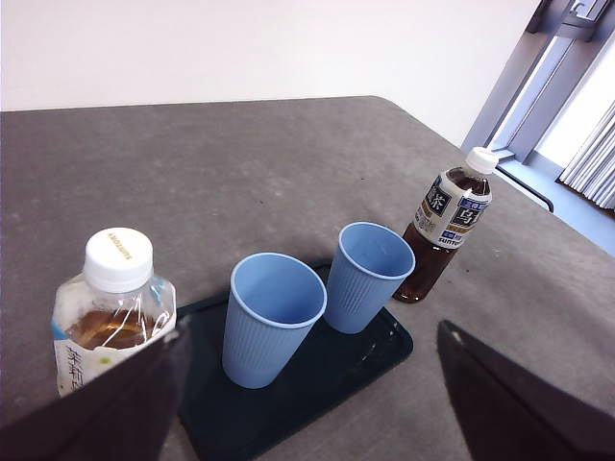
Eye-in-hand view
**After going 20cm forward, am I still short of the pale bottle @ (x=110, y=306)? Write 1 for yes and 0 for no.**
0

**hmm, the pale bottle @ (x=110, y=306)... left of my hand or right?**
Left

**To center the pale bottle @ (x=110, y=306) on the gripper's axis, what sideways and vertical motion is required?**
Left by 10.3cm, then down by 4.1cm

